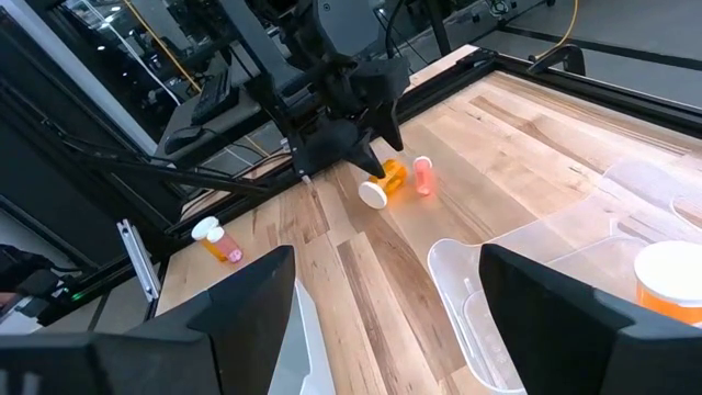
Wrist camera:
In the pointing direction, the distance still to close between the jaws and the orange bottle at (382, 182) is 0.379 metres.
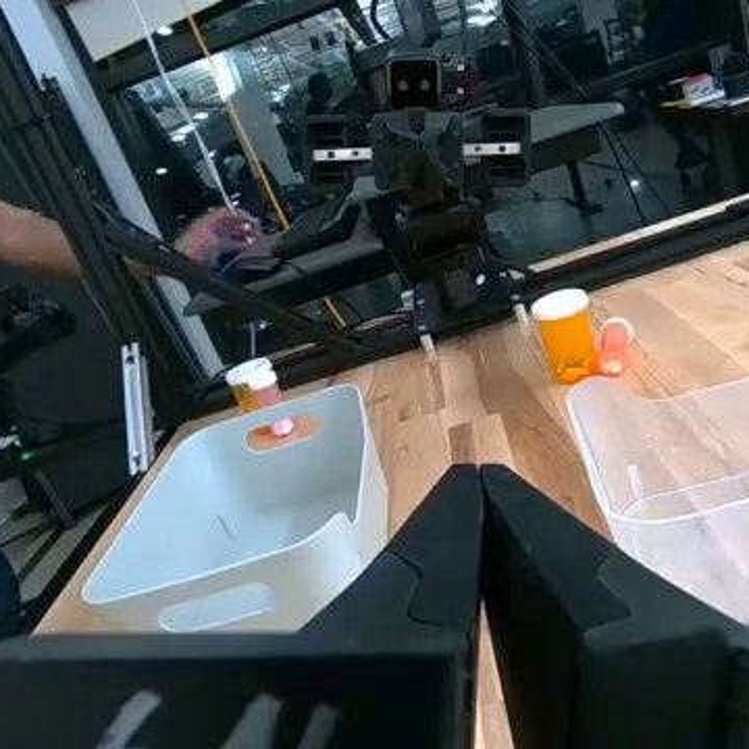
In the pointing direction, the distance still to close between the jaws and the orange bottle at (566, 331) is 0.420 metres.
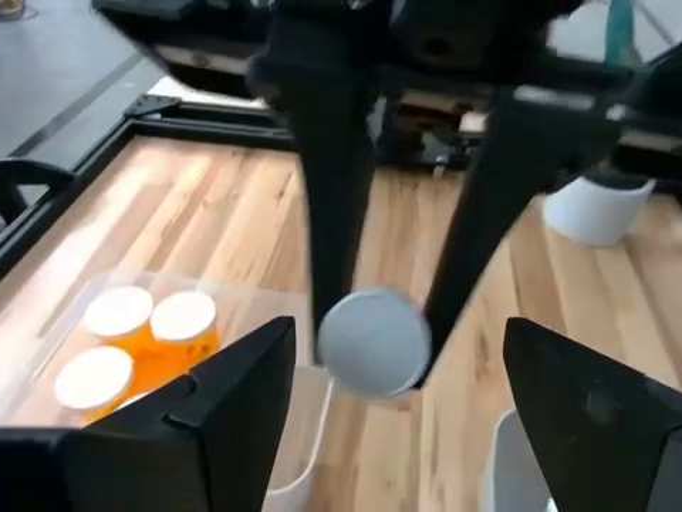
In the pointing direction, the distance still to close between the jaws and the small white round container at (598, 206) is 0.364 metres.
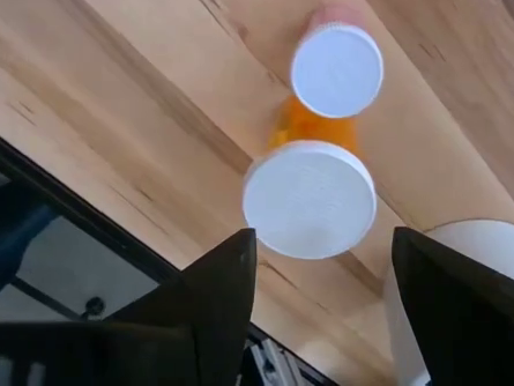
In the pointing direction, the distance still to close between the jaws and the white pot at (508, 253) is 0.068 metres.
